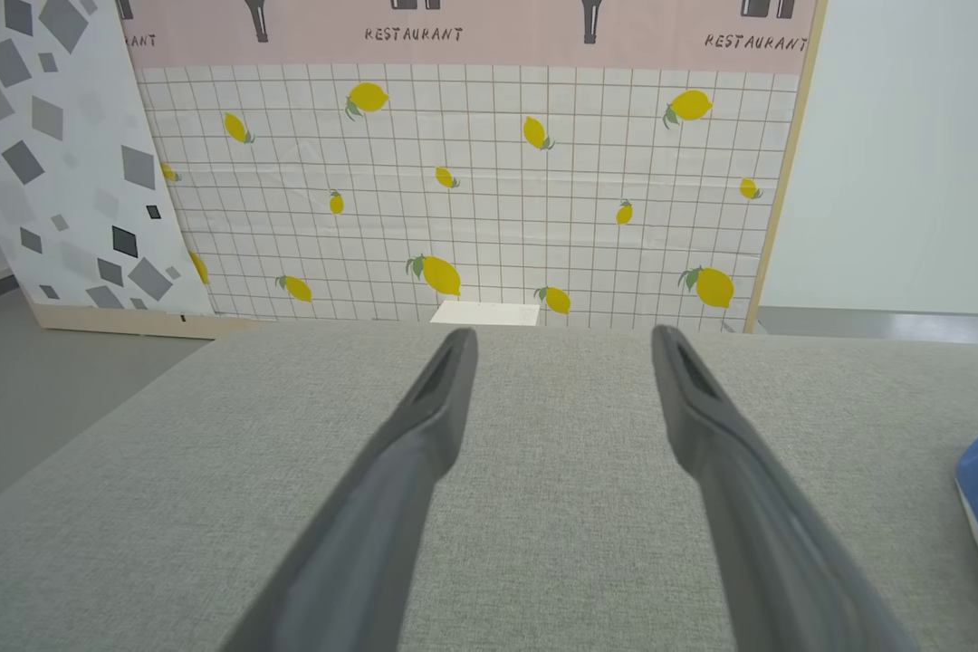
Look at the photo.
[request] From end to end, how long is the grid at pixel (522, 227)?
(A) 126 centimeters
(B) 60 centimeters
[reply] (A) 126 centimeters
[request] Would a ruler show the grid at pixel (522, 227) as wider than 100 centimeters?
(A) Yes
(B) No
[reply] (B) No
